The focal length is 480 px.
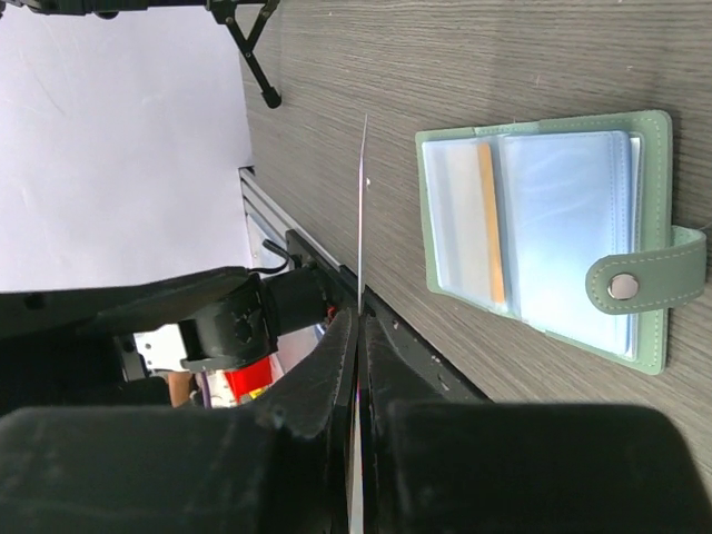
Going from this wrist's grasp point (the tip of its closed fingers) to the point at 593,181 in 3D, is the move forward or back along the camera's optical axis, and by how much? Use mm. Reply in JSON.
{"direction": "forward", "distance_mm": 37}

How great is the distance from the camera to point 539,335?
0.253 meters

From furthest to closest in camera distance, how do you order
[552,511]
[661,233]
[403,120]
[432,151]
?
1. [403,120]
2. [432,151]
3. [661,233]
4. [552,511]

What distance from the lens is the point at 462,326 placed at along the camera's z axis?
0.316m

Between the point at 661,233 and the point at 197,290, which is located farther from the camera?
the point at 197,290

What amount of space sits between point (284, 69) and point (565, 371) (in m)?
0.382

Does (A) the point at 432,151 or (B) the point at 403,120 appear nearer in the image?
(A) the point at 432,151

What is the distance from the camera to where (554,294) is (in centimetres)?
22.4

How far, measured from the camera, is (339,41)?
0.360 m

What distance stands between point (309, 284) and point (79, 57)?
15.63 inches

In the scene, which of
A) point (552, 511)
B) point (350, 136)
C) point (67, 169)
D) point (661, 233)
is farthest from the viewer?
point (67, 169)

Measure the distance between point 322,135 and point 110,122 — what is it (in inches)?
13.61

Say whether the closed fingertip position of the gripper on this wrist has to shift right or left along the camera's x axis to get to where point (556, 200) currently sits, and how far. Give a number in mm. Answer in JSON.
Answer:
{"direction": "right", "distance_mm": 86}

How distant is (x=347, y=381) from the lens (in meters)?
0.090

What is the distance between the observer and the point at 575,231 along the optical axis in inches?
7.98

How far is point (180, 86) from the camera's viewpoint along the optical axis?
0.642m

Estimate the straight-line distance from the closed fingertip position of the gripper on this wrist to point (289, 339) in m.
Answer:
0.591

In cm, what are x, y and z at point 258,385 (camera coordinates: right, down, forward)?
(-18.4, 22.4, 91.4)

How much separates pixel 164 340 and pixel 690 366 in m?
0.405

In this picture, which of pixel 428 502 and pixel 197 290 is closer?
pixel 428 502

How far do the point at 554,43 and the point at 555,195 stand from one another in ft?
0.206

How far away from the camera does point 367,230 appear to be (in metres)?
0.405

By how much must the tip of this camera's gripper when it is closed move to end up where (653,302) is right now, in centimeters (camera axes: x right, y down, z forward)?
(10.1, -0.5, 1.0)

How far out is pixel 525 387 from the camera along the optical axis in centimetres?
27.4

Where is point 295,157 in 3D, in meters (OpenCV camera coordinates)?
(-0.064, -0.116, 0.511)

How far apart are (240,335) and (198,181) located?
35.2cm

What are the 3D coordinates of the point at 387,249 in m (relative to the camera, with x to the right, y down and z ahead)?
(0.025, -0.014, 0.380)
